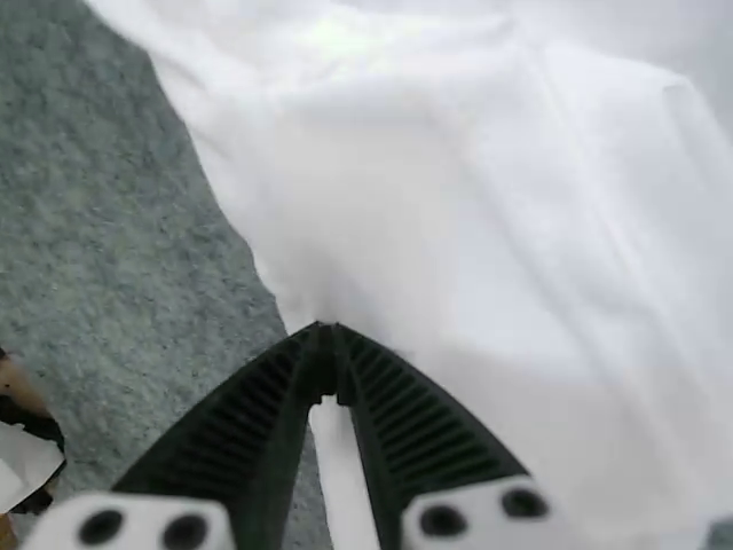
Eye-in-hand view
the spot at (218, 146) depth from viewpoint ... 121 mm
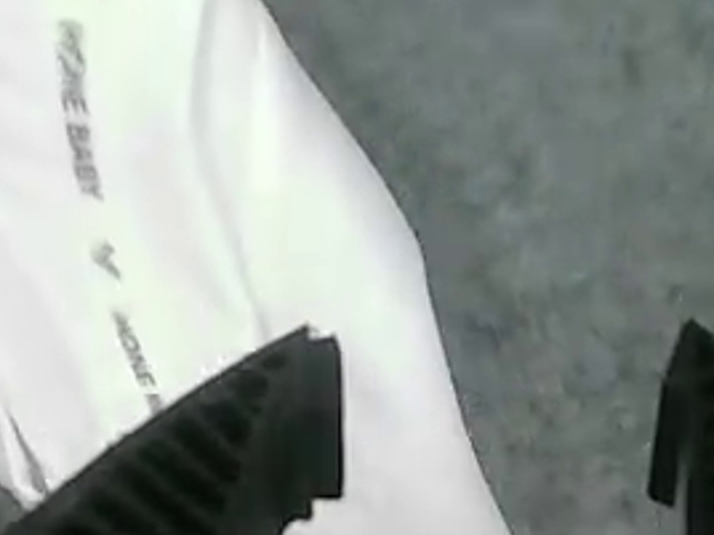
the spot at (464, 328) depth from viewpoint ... 232 mm
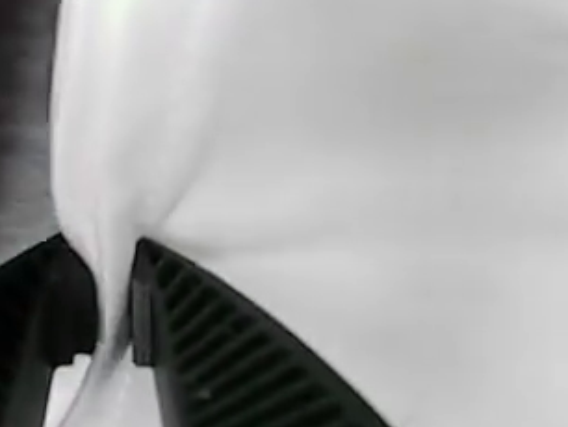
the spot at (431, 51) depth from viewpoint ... 135 mm
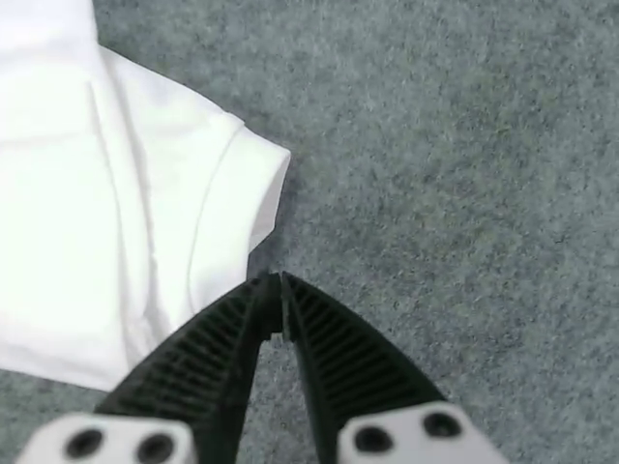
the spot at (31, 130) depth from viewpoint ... 134 mm
